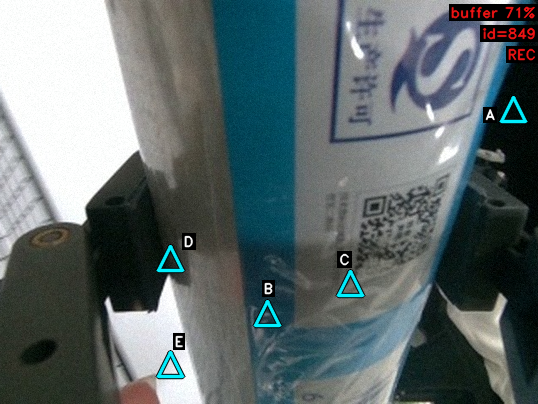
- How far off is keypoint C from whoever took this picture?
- 6.9 centimetres
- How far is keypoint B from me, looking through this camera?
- 7.2 centimetres
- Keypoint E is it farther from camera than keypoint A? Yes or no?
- no
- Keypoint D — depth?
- 8.4 centimetres
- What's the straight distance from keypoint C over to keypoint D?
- 4.1 centimetres
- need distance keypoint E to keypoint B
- 26.1 centimetres
